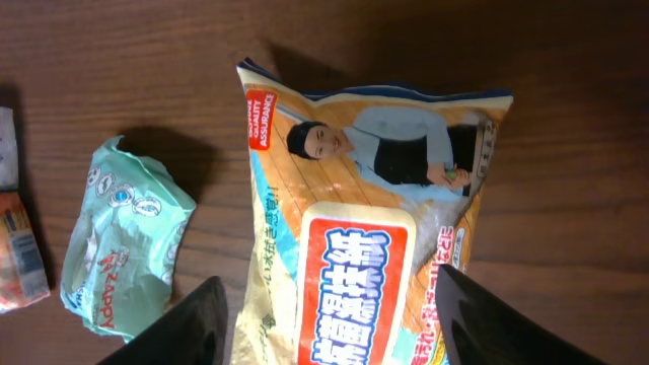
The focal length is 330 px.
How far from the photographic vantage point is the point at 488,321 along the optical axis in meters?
0.066

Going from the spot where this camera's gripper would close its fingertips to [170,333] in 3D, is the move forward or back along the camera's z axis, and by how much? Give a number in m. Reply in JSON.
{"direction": "back", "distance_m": 0.030}

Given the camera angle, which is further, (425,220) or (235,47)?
(235,47)

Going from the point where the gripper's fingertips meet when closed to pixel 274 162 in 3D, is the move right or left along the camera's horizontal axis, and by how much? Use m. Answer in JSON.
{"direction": "left", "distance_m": 0.019}

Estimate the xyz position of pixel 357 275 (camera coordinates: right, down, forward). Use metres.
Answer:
(0.015, 0.039, 0.137)

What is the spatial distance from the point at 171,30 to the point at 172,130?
5.9 cm

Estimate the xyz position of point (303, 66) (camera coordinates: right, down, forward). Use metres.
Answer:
(-0.010, -0.065, 0.187)

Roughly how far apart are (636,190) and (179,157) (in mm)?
253

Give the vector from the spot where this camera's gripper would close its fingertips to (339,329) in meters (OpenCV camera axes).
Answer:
(0.008, 0.030, 0.050)

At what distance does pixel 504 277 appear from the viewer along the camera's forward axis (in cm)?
18.1

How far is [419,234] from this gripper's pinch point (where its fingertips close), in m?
0.057

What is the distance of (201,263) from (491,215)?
175 mm

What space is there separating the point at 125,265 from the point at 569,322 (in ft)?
0.815

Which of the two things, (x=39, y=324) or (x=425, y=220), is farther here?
(x=39, y=324)

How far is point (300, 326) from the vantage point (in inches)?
5.81

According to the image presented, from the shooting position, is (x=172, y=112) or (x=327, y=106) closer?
(x=327, y=106)

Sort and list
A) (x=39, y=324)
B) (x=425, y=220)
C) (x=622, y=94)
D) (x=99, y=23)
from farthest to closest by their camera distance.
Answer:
(x=39, y=324)
(x=99, y=23)
(x=622, y=94)
(x=425, y=220)

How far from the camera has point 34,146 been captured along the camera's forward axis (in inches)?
8.59

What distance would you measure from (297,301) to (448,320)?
74mm

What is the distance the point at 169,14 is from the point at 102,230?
130 mm

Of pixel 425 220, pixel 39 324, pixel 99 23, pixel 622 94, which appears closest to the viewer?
pixel 425 220

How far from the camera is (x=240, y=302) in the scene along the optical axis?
0.206 m

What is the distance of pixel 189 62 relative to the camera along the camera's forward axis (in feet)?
0.644

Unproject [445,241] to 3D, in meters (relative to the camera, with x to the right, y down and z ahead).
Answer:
(0.052, 0.026, 0.137)

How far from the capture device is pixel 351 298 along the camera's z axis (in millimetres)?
140

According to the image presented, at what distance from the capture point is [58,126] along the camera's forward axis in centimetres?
21.4

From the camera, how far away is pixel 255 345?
166 millimetres
